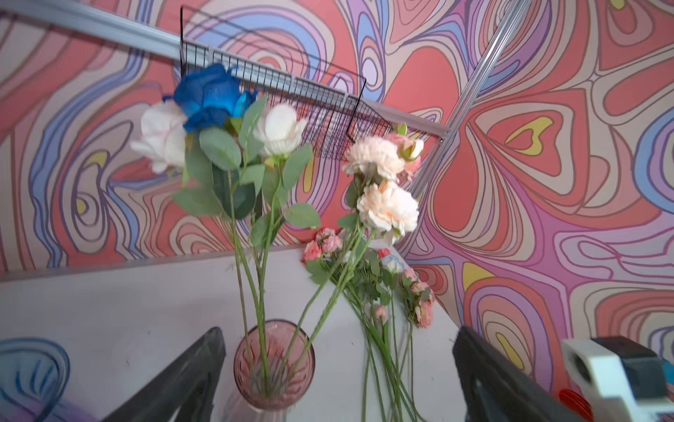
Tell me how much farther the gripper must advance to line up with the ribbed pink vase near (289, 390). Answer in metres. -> 0.102 m
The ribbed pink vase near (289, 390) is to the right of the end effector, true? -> no
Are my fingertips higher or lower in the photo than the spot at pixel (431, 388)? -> higher
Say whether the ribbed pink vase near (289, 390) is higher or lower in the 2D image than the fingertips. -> lower
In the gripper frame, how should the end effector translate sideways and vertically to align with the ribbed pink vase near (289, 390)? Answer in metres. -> 0.059 m left, 0.227 m down
